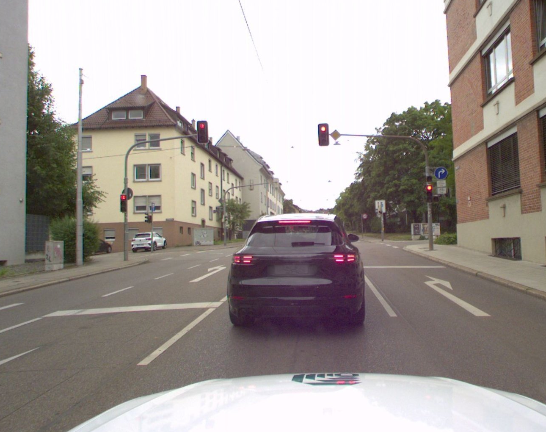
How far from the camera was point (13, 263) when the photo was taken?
18604mm

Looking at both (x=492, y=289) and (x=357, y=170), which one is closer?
(x=492, y=289)

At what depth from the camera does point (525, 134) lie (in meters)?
12.1

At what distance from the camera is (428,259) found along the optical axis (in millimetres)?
15585

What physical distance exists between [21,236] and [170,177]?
20.6m

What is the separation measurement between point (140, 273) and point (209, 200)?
3506 centimetres

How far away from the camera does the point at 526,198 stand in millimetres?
12161

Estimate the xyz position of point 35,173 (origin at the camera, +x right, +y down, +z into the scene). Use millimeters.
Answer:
(-10970, -1992, 20775)

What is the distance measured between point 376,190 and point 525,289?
126 ft

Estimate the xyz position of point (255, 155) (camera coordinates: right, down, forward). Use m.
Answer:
(-2.62, -10.32, 71.87)

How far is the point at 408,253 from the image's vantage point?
18.9m

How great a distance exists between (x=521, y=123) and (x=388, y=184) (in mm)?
28999

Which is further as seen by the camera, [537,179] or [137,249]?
[137,249]

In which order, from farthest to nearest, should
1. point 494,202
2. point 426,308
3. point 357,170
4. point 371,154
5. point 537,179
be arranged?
point 357,170, point 371,154, point 494,202, point 537,179, point 426,308

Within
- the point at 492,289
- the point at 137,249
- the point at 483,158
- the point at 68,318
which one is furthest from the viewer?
the point at 137,249

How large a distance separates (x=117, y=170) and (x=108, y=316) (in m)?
34.6

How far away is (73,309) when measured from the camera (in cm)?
867

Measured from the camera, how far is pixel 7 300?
1080 cm

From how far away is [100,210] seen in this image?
39746 millimetres

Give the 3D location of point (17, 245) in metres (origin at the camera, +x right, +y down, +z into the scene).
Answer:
(-10.63, 1.25, 18.83)

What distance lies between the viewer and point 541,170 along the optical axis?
11240 millimetres

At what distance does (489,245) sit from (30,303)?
1475cm
